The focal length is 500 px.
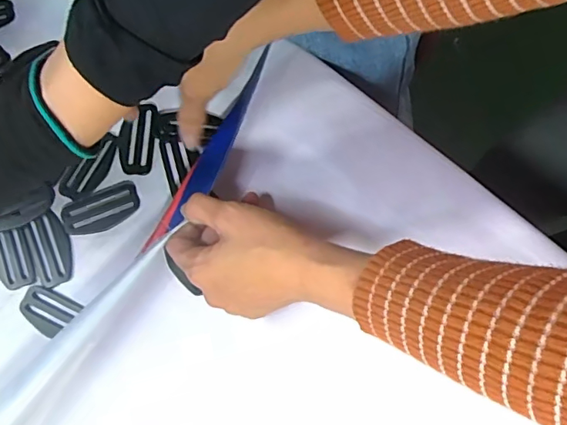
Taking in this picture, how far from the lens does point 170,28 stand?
22.5 cm

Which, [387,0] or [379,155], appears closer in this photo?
[387,0]

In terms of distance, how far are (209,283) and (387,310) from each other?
11.9 centimetres

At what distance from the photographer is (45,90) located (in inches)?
9.93

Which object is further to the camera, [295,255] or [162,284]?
[162,284]

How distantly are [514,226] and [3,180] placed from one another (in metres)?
0.349

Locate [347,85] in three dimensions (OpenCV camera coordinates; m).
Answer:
(0.053, -0.104, 0.410)

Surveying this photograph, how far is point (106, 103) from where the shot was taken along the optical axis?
0.251 m

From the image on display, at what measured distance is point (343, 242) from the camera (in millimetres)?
379

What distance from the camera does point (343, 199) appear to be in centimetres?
38.8

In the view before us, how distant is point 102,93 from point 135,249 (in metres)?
0.164

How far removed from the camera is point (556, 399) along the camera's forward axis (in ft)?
0.648

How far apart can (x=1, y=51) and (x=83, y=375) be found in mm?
274

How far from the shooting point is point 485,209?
0.386 m

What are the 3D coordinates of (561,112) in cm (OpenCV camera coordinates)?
(29.4, -10.5, 52.8)

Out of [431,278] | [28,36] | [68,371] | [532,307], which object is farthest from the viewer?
[28,36]

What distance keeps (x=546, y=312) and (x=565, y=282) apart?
23mm

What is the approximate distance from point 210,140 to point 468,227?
209 millimetres

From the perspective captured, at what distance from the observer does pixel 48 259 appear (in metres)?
0.380

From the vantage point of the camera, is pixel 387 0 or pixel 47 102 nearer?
pixel 47 102

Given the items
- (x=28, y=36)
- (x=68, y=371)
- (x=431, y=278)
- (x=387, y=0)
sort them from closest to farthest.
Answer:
1. (x=431, y=278)
2. (x=387, y=0)
3. (x=68, y=371)
4. (x=28, y=36)

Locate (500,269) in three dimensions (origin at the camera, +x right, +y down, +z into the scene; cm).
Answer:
(10.5, 2.8, 24.4)

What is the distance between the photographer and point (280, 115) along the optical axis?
0.398 meters
